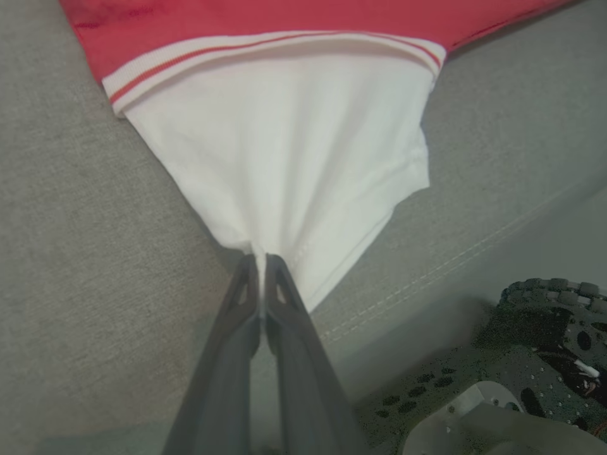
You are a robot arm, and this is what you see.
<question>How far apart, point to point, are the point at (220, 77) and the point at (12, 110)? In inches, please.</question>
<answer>around 4 in</answer>
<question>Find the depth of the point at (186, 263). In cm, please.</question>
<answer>around 13 cm</answer>
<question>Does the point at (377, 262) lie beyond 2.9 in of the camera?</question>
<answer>yes</answer>
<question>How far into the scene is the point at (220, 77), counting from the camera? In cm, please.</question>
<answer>around 14 cm</answer>
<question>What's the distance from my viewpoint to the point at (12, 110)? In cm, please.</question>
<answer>around 12 cm</answer>
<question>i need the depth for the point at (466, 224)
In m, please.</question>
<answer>around 0.19 m</answer>
